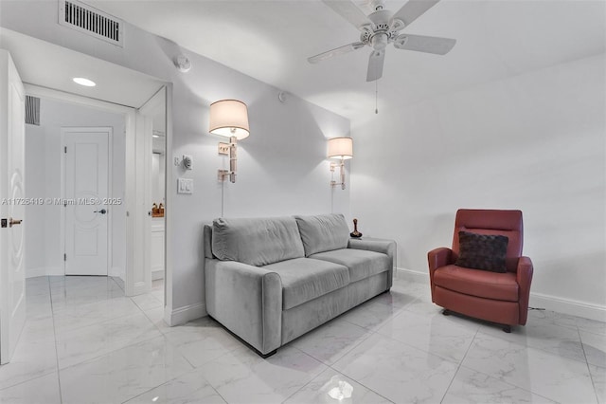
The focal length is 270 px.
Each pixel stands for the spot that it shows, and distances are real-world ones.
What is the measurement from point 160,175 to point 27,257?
6.68ft

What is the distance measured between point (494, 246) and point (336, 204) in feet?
6.73

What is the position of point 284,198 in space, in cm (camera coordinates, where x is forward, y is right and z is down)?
(328, -22, -4)

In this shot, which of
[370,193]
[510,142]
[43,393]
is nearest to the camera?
[43,393]

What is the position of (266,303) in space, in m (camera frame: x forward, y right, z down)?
(1.80, -0.24, 0.67)

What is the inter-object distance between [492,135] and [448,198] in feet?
2.74

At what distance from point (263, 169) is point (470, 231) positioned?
2.29 m

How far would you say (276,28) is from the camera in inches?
83.6

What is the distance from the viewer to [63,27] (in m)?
1.81

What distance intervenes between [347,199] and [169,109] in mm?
2762

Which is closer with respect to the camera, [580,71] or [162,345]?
[162,345]

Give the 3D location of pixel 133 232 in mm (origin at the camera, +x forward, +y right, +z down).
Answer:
(2998, -1883, 341)

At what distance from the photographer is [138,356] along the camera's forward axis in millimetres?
1843

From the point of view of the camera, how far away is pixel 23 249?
2.18 meters

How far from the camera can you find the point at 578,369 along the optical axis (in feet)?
5.58

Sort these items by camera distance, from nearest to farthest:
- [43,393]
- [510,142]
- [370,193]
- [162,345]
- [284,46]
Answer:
[43,393] → [162,345] → [284,46] → [510,142] → [370,193]

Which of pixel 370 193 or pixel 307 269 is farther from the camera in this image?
pixel 370 193

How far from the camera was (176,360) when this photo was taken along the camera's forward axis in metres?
1.79

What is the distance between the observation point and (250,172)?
2.91 m

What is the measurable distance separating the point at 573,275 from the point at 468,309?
1.18 metres

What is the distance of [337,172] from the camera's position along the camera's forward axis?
409 cm

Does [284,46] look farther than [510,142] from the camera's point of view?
No

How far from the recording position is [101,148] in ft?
12.7
